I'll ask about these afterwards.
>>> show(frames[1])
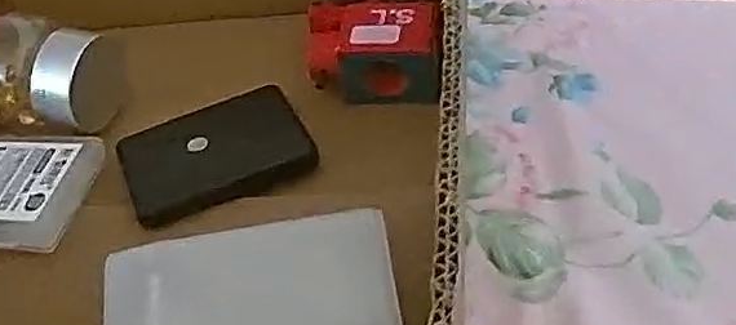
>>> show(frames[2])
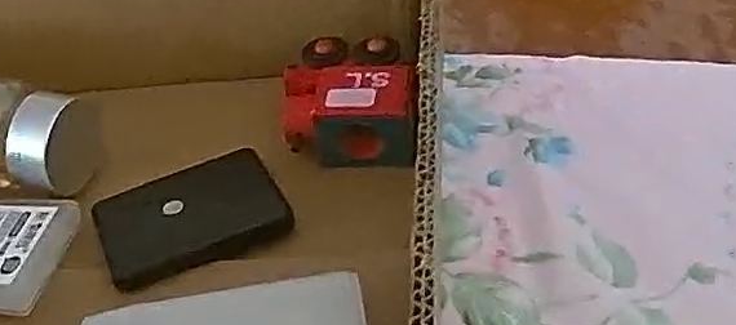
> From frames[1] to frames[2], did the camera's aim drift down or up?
up
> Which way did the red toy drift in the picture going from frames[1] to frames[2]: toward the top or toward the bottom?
toward the bottom
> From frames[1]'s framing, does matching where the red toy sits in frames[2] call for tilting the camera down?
no
